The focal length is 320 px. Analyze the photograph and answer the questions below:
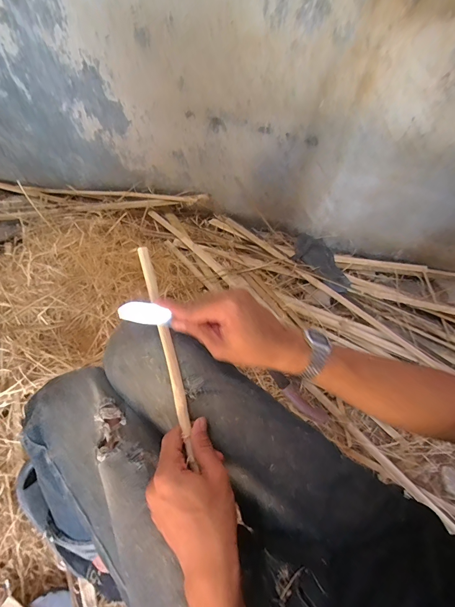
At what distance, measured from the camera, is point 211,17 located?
0.729 metres

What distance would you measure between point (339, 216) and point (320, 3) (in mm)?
553

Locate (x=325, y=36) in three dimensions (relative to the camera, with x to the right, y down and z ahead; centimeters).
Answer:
(21.8, -59.5, 70.7)

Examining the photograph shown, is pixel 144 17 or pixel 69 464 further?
pixel 144 17

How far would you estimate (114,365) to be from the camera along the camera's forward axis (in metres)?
0.371

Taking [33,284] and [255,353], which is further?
[33,284]

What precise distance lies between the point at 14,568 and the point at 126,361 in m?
0.634

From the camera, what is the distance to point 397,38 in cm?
67.6

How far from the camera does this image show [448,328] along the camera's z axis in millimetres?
1016

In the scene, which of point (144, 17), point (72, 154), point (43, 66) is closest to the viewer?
point (144, 17)

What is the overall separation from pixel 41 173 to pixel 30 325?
0.684 metres

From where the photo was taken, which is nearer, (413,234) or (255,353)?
(255,353)

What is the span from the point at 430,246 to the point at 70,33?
1229 mm

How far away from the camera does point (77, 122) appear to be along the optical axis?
3.379 ft

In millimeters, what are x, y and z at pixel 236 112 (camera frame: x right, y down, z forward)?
(25, -530, 879)

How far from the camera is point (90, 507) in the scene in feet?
1.124

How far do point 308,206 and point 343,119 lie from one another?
276 millimetres

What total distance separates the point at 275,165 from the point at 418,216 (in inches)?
18.78

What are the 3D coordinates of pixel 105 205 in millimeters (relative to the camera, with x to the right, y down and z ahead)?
(-426, -343, 1111)

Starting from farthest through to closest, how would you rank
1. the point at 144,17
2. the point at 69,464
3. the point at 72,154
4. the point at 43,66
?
1. the point at 72,154
2. the point at 43,66
3. the point at 144,17
4. the point at 69,464

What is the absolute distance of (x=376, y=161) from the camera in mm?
887

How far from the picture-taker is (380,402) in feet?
1.232

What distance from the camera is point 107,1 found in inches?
29.54
